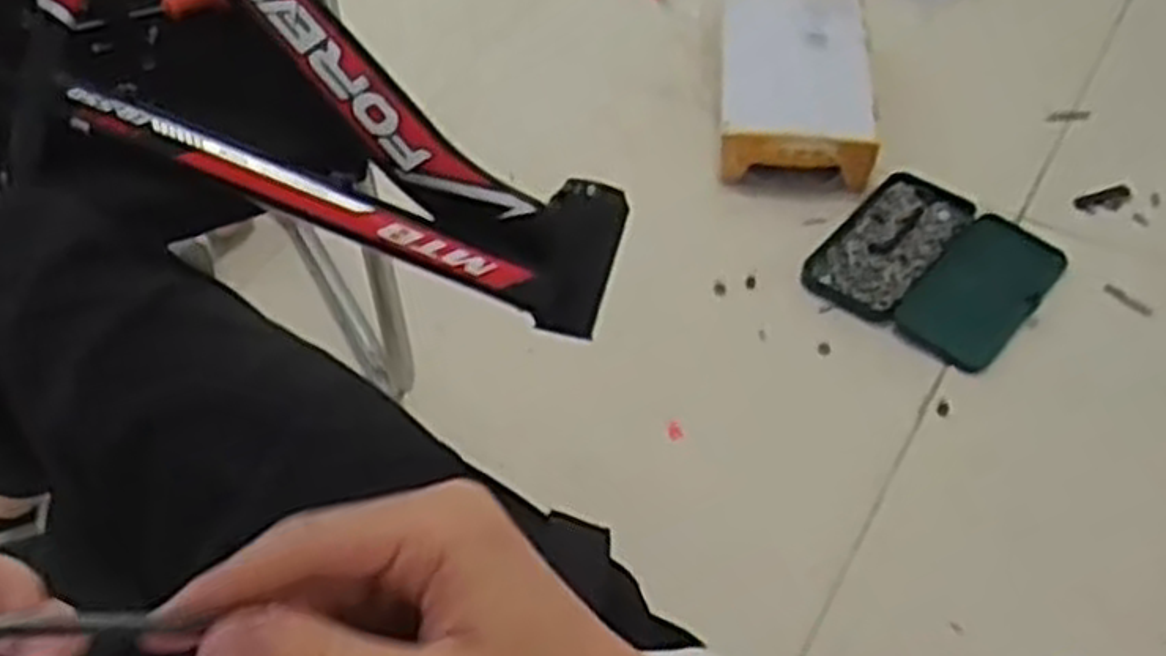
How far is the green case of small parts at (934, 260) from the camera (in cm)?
139.8
